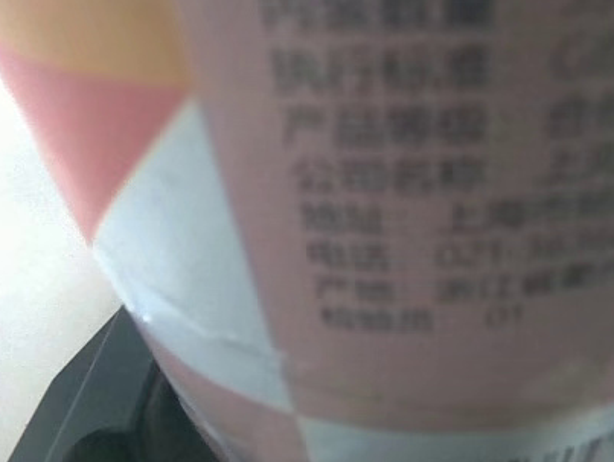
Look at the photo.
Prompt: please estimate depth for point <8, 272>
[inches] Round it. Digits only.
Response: 5

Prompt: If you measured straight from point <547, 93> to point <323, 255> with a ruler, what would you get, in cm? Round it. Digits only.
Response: 2

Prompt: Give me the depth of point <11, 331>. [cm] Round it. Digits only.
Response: 11

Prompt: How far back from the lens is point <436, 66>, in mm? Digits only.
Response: 35

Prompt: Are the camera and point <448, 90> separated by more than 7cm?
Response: No

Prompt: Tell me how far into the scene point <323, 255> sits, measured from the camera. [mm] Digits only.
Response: 44

